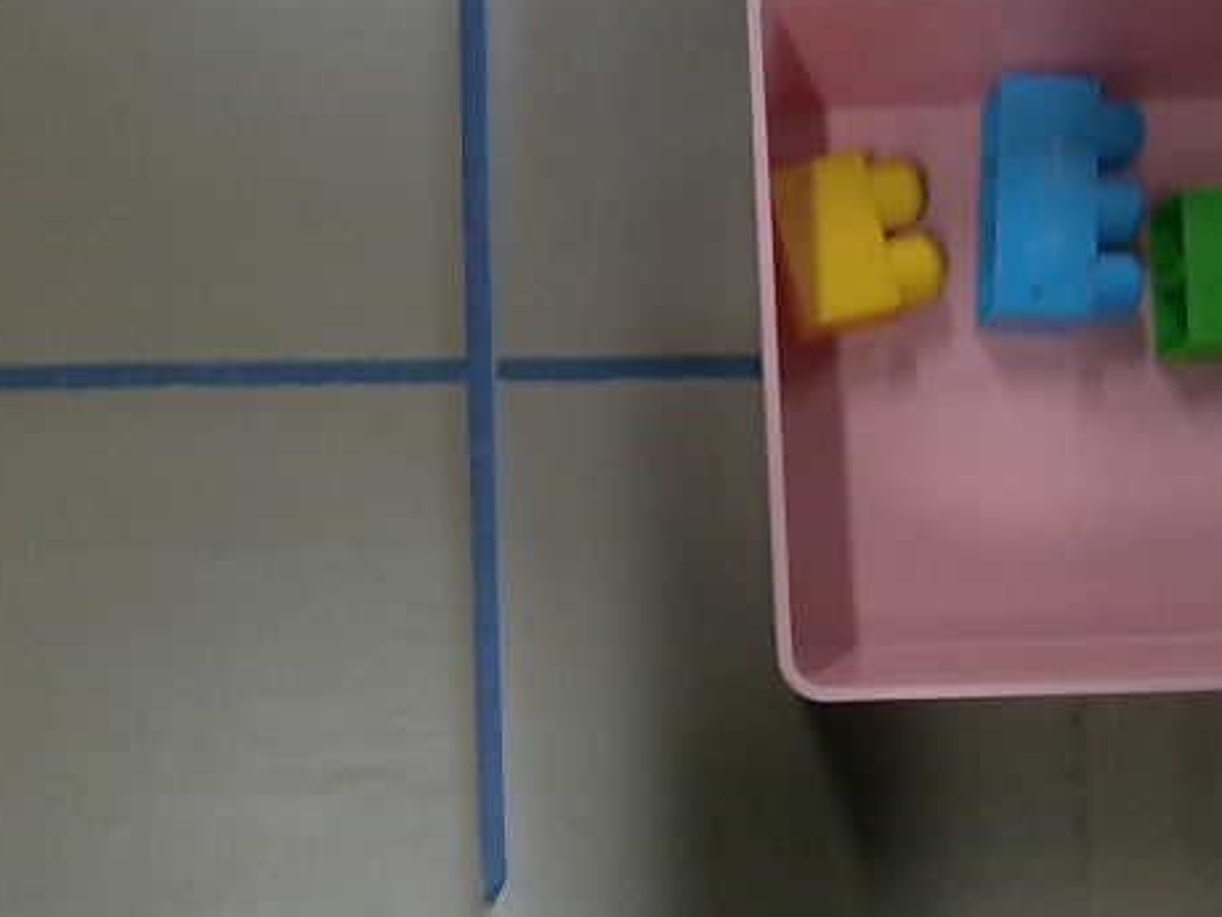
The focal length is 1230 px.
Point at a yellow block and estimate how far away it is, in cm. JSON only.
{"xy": [859, 272], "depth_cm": 45.9}
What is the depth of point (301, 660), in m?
0.489
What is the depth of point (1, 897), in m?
0.486
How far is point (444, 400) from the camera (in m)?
0.491
